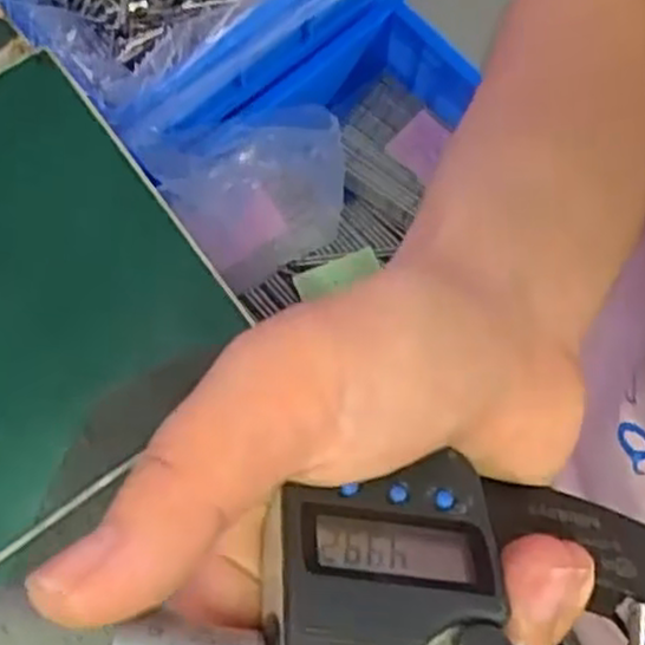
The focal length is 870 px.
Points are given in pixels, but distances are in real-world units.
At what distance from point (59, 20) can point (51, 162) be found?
1.786 ft

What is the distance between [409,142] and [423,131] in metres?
0.020

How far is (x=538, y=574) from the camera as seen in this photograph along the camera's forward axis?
0.160m

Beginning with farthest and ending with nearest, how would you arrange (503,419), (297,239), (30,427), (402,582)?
(297,239) > (30,427) > (503,419) > (402,582)

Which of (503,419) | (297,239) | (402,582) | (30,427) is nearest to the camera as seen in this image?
(402,582)

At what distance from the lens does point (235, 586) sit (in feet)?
0.533

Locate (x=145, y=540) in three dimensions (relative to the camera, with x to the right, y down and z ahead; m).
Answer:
(-0.027, 0.034, 0.136)

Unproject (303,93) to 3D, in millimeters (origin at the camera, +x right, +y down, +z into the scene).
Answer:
(-21, -240, 911)

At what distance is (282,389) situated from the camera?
0.148 meters

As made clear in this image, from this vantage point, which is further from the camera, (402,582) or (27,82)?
(27,82)

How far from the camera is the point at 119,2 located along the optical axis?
899mm

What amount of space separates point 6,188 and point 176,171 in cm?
47.6

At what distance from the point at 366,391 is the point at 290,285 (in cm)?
77.3

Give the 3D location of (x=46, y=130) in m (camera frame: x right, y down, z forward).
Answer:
(-0.099, -0.069, 0.313)

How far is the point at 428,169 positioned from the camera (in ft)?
3.062

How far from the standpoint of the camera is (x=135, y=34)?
2.942 feet

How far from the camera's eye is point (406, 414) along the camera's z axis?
159 millimetres

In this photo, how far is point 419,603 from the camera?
0.496 ft

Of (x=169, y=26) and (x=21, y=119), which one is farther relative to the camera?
(x=169, y=26)

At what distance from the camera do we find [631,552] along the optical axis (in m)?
0.186

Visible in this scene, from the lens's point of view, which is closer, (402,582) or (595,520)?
(402,582)

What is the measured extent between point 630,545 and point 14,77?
0.255 metres

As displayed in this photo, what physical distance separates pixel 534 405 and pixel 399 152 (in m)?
0.784
